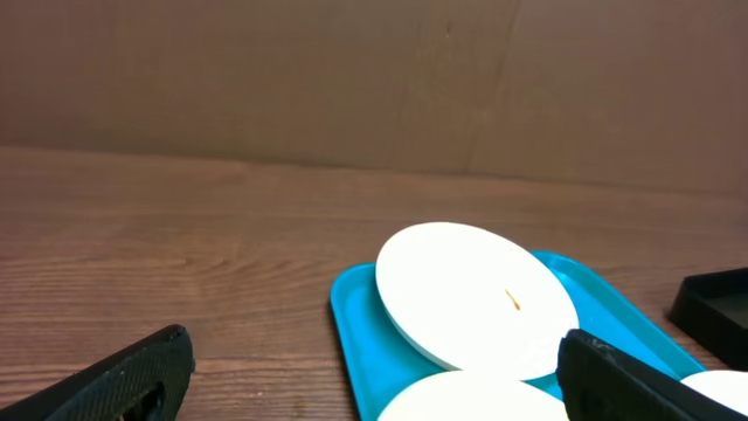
- Need the left-right offset of the tray at (364, 340) wrt the fingertips. Report lengths in m.
- Left 0.009 m.
- If the end effector travels 0.38 m straight along where it's pointed, does it stop short of the tray at (364, 340)?
- Nope.
